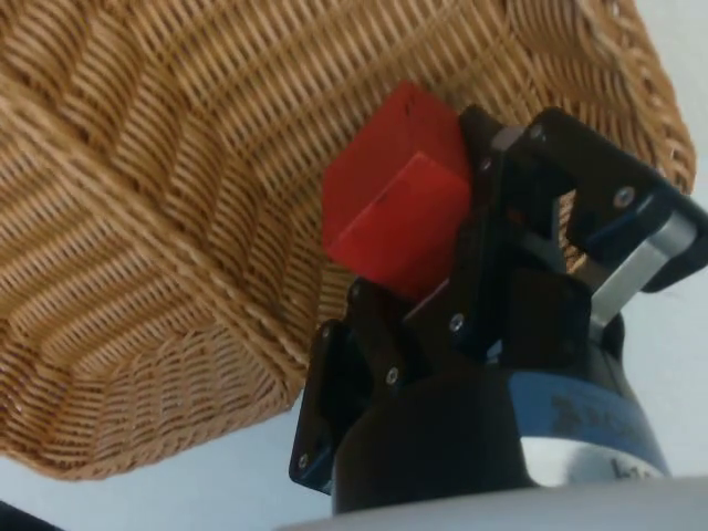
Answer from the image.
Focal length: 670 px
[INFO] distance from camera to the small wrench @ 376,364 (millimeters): can't see any small wrench
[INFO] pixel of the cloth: not in the image
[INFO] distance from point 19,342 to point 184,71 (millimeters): 217
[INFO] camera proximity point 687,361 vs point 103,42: point 103,42
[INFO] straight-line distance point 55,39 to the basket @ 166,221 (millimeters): 74
